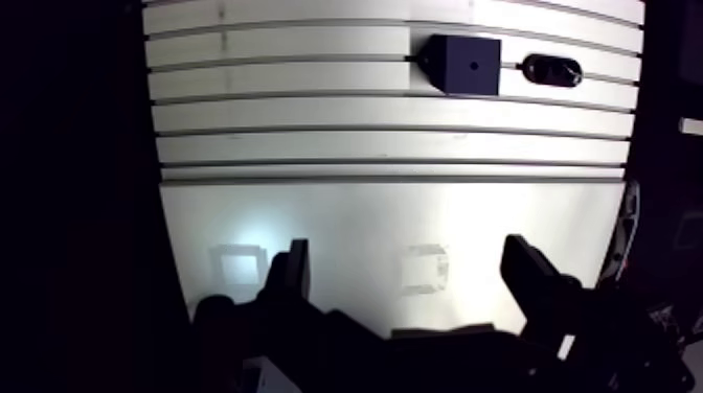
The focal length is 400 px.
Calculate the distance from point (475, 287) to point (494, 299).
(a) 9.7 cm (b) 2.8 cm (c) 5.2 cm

(c) 5.2 cm

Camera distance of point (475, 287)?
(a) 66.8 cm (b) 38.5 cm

(a) 66.8 cm

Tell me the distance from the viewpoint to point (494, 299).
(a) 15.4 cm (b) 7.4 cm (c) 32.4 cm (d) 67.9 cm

(d) 67.9 cm

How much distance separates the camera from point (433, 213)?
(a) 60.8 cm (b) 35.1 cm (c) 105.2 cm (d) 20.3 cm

(a) 60.8 cm

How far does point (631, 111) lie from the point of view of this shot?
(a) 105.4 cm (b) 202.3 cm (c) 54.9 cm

(c) 54.9 cm

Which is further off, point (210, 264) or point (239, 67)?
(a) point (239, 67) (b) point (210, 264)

(b) point (210, 264)

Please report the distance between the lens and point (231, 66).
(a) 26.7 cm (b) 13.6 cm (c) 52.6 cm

(c) 52.6 cm

